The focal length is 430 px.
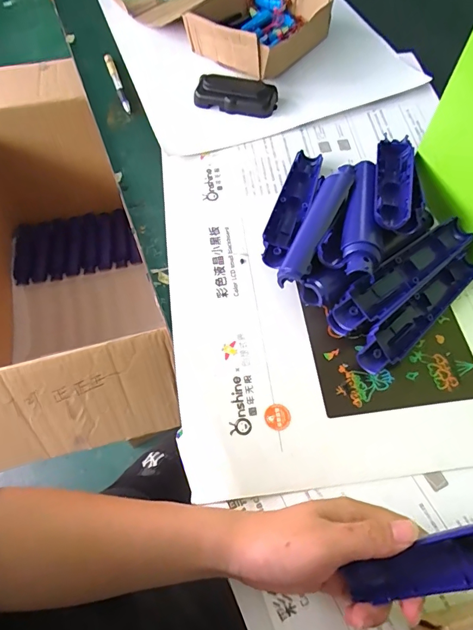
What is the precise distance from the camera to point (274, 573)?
260mm

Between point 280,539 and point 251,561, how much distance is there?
0.078ft

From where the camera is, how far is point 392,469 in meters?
0.346

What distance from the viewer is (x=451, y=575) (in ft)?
0.844

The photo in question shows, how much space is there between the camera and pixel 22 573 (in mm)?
274

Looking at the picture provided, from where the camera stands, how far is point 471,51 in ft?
1.271

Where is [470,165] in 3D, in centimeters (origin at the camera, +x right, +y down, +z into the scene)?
(23.2, -14.8, 42.2)

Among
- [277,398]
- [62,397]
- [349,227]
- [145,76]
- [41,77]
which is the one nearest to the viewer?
[277,398]

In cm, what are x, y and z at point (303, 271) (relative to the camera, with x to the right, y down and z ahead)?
(6.1, -4.0, 38.8)

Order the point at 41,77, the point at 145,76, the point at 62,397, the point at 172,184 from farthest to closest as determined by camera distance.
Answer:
the point at 41,77
the point at 145,76
the point at 62,397
the point at 172,184

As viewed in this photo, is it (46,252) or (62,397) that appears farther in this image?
(46,252)

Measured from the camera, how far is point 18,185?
3.323 ft

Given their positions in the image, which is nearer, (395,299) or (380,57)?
(395,299)

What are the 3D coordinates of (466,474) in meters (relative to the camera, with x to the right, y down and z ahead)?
(0.186, 0.129, 0.345)

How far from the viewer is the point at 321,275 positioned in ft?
1.323

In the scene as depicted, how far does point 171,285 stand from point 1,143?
0.708 metres

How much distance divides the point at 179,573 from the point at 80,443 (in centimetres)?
38.6

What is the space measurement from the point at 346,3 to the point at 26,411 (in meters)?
0.744

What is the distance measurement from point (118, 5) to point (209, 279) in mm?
564

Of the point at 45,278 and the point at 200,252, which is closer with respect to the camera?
the point at 200,252

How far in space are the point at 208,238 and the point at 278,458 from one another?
9.40 inches

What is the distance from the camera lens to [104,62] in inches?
23.85

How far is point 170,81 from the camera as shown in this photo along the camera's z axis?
0.653 meters
